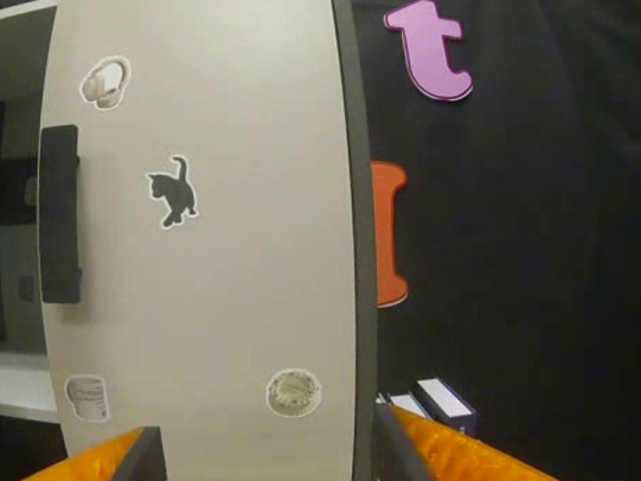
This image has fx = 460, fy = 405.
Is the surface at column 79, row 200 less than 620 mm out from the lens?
Yes
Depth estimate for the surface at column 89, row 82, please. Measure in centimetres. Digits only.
31.0
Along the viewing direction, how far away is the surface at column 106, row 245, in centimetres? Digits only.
31.2
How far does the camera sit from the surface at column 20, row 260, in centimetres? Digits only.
65.5
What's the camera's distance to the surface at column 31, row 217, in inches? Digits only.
26.0
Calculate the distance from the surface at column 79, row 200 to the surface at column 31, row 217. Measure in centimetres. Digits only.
47.3
